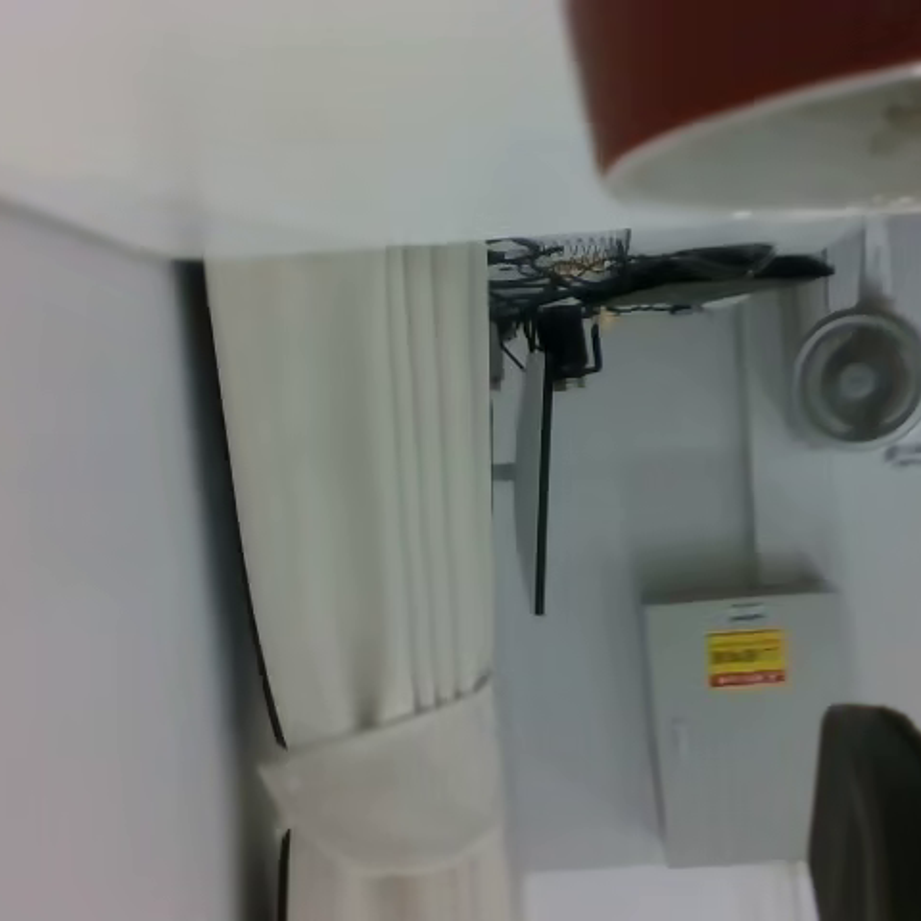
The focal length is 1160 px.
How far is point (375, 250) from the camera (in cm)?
73.7
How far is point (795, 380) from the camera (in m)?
3.184
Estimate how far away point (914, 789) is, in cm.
10.5
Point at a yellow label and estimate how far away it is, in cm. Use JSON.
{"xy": [745, 657], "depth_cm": 355.9}
